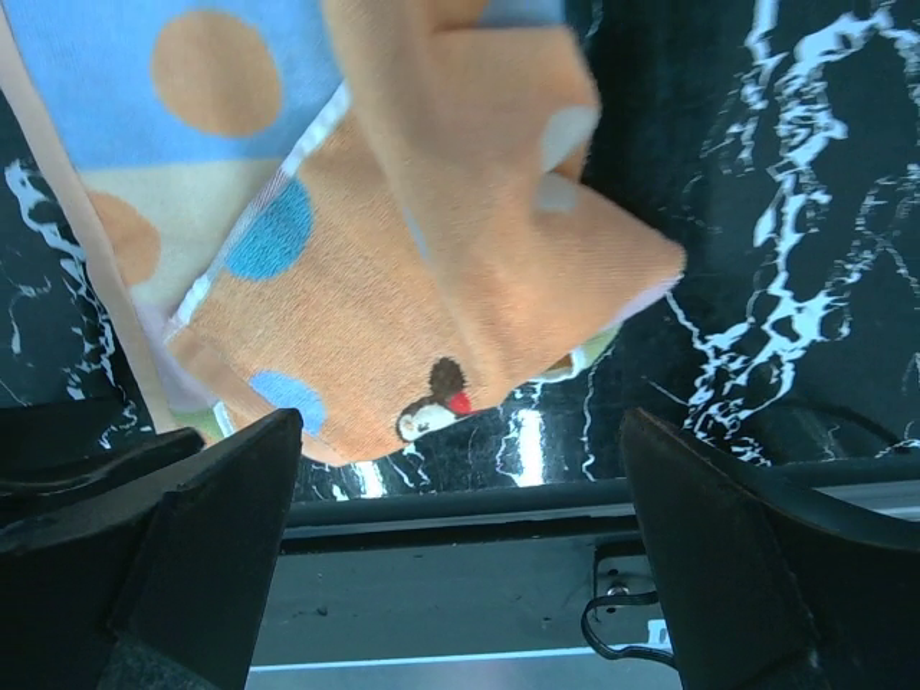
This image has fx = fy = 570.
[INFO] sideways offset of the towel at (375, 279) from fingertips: Left by 1.3 in.
